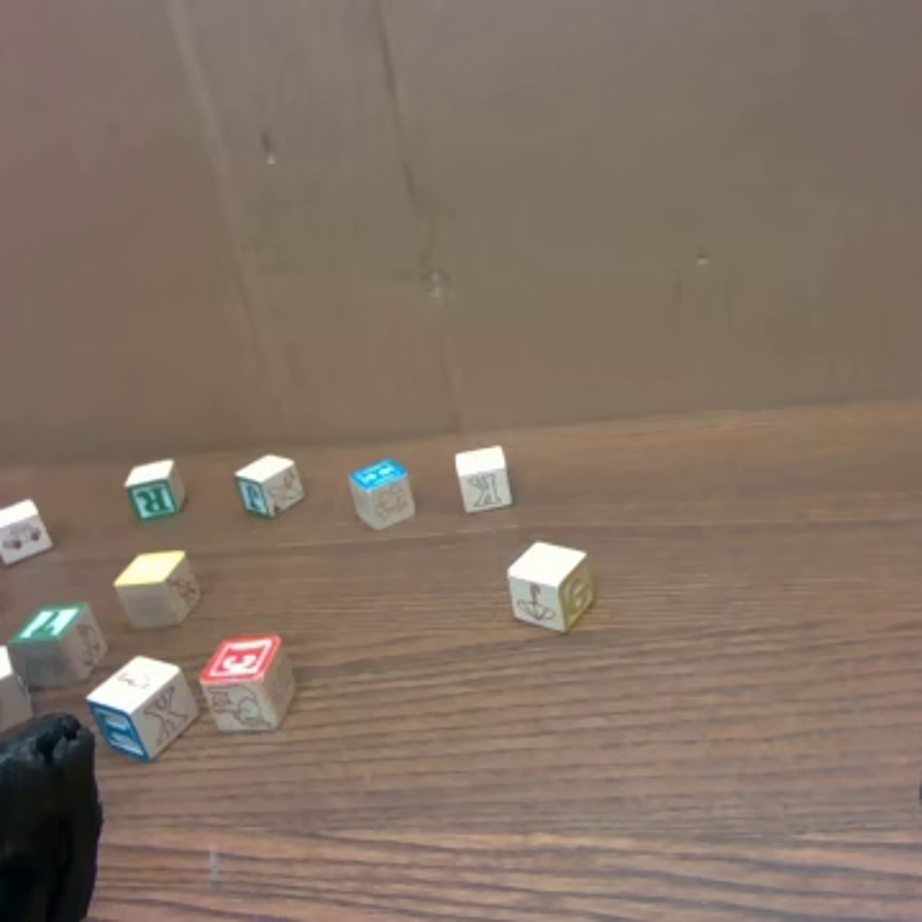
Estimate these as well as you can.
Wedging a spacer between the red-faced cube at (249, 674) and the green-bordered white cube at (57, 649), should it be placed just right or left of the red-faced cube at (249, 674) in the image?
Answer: left
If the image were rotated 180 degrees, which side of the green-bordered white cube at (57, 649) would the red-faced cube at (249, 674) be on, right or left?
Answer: left
